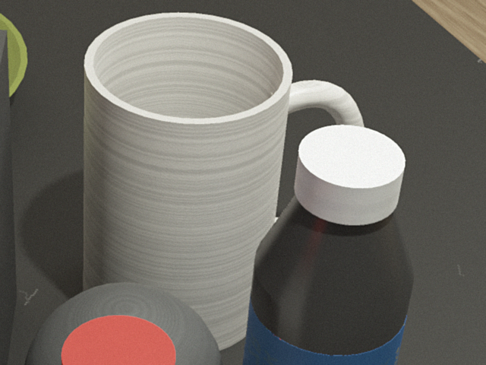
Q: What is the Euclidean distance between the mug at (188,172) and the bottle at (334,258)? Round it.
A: My estimate is 3 inches.
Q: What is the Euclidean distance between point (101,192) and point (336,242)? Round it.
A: My estimate is 5 inches.
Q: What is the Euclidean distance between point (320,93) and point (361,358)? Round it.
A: My estimate is 5 inches.
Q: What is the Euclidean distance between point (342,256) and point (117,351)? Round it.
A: My estimate is 3 inches.
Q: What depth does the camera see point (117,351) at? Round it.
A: The depth is 13 inches.
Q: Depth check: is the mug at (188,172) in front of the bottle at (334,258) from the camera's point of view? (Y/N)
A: N
